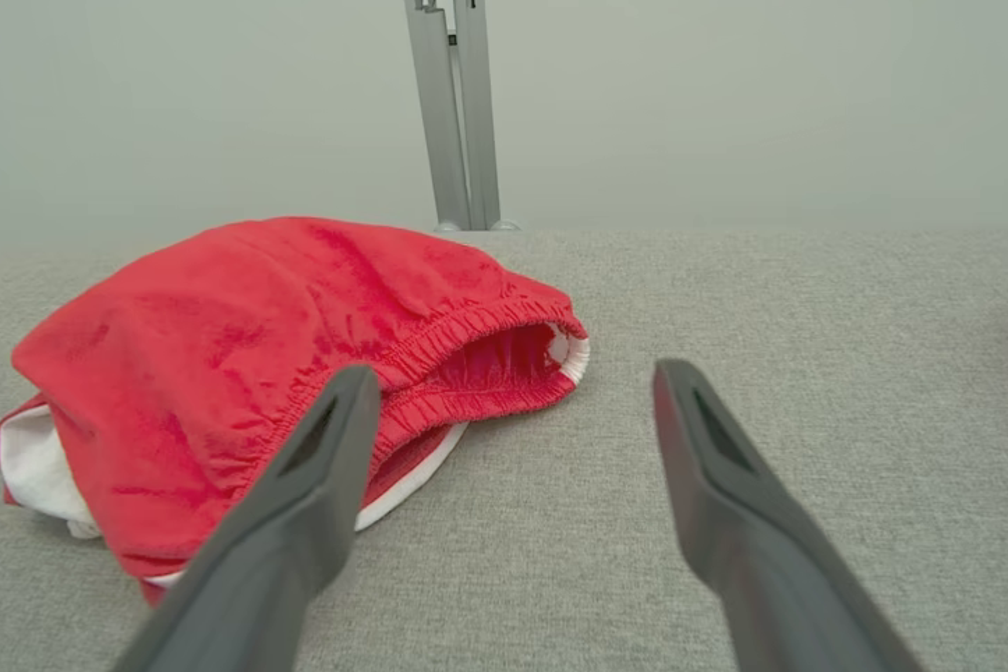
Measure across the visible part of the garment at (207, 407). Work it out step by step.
Actual size ≈ 22.4 cm
Endpoints: (1, 480), (551, 287)
Size in pixels = √((551 - 1)² + (480 - 287)²) = 583 px
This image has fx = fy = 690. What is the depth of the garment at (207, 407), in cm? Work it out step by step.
Distance from the camera = focal length · actual size / size in pixels = 690 · 22.4 / 583 = 26.5 cm
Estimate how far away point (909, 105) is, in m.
0.654
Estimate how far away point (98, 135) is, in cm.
80.2
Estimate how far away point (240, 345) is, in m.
0.249
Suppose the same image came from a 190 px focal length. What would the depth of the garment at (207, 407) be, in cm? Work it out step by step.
Distance from the camera = focal length · actual size / size in pixels = 190 · 22.4 / 583 = 7.3 cm
